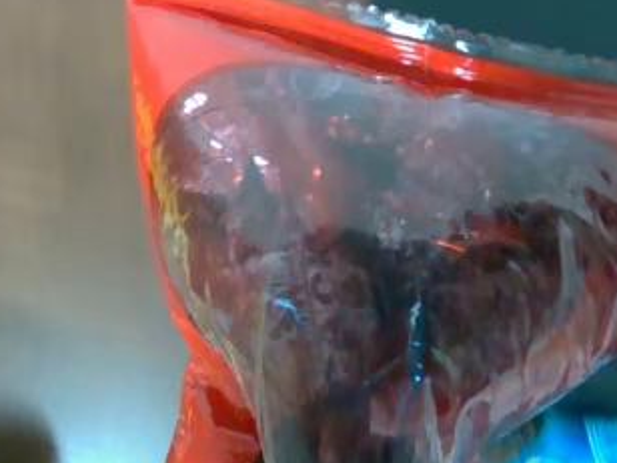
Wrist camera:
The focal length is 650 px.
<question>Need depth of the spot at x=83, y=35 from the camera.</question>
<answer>28 cm</answer>
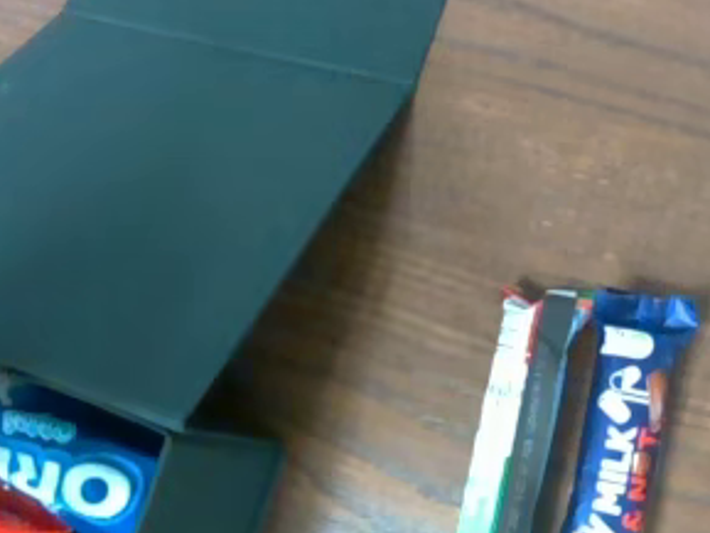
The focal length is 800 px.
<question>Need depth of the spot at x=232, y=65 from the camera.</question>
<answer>40 cm</answer>
